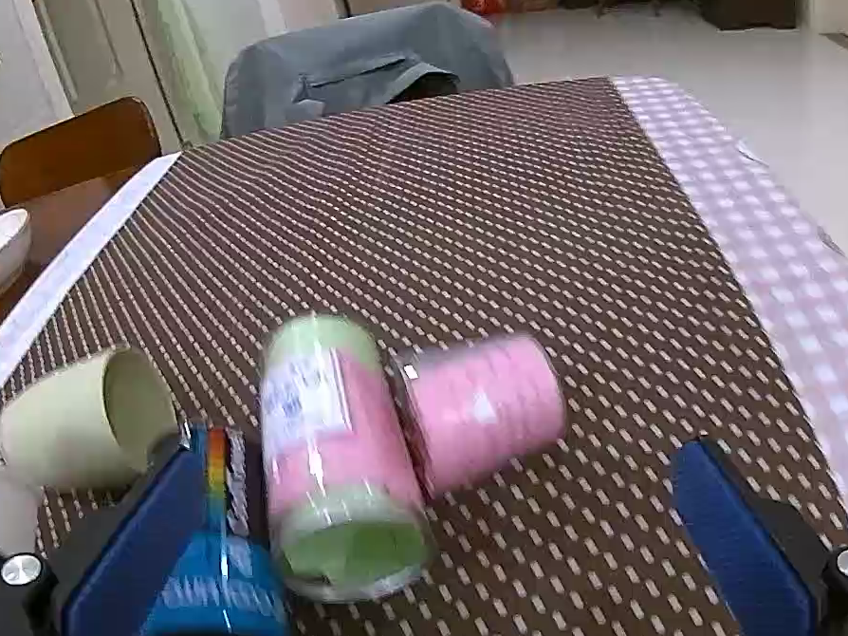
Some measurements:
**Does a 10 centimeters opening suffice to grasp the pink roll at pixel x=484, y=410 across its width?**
yes

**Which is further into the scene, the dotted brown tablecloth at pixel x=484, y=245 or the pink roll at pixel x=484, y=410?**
I'd go with the dotted brown tablecloth.

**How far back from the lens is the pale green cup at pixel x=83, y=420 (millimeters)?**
About 268 millimeters from the camera.

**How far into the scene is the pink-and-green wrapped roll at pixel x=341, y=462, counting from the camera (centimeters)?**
Close to 22.4 centimeters.

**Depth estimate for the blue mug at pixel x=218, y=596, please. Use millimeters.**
Roughly 186 millimeters from the viewpoint.

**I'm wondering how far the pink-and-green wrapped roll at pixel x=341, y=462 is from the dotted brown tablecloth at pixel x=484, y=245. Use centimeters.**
My estimate is 24.9 centimeters.

